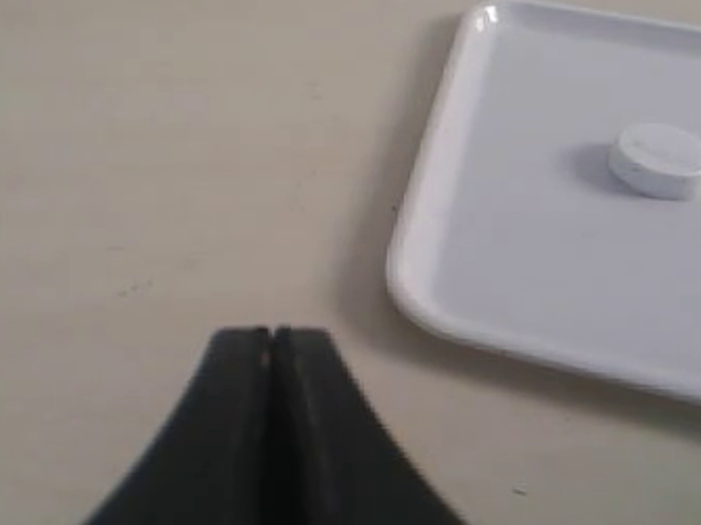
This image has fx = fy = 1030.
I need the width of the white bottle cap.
Roughly 38 mm

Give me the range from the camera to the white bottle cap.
Roughly 442 mm

